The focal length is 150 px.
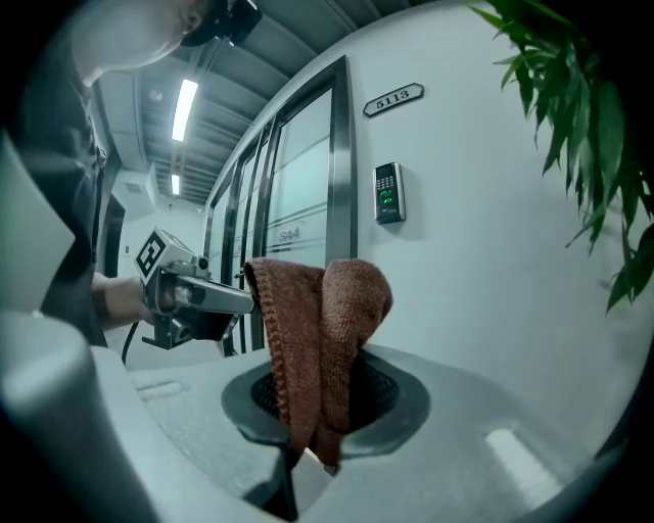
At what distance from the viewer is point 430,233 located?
363 mm

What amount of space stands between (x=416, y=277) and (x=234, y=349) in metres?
2.026

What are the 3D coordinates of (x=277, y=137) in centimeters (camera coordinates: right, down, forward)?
(-46.7, -113.5, 116.9)

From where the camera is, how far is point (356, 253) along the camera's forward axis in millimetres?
505

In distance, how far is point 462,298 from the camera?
29.4 centimetres

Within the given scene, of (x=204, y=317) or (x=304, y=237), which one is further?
(x=304, y=237)

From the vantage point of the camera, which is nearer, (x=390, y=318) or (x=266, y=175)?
(x=390, y=318)

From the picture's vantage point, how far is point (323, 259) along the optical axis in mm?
696

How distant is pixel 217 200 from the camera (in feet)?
10.275

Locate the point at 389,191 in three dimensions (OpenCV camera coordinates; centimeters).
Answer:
(18.1, -20.1, 41.4)

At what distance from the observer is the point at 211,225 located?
341.9cm

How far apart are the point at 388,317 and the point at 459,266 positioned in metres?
0.231

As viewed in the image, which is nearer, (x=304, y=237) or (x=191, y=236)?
(x=304, y=237)

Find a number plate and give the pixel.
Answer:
(392, 98)

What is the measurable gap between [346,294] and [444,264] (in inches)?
15.02

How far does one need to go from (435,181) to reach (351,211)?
0.906ft

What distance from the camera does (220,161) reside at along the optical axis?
114.01 inches

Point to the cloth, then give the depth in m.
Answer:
[319, 328], 0.074 m

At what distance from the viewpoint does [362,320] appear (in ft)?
0.241
